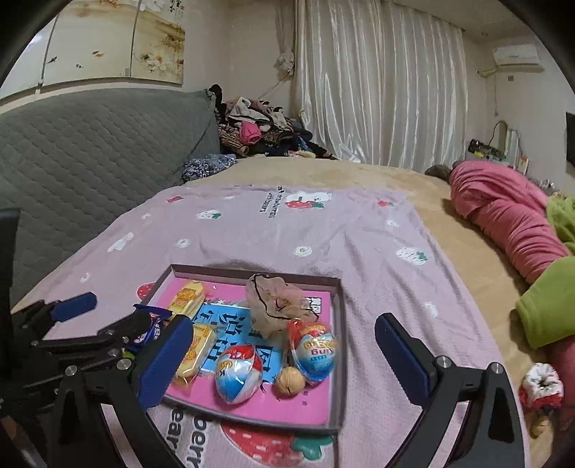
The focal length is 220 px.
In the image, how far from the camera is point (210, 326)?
0.878 ft

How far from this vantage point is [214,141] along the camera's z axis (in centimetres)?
143.5

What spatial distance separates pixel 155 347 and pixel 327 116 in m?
2.45

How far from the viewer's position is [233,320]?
30.6cm

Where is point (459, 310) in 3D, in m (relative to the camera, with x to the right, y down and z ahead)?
(0.301, 0.102, 0.285)

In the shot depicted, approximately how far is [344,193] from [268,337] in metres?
0.62

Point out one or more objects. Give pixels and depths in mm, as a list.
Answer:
- walnut (289, 381): 203 mm

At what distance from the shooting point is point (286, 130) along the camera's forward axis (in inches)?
64.87

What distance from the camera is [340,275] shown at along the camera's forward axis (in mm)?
376

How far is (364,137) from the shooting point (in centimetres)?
206.4

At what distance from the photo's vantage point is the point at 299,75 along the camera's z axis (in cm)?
181.1

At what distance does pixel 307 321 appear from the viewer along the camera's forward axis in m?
0.26

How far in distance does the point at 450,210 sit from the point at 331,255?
0.63 metres

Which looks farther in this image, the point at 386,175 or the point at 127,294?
the point at 386,175

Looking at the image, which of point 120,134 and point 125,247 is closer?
point 125,247

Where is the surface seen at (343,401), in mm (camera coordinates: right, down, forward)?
(59, 155, 185)

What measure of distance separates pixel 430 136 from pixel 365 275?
2660mm

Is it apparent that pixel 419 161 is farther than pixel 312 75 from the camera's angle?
Yes
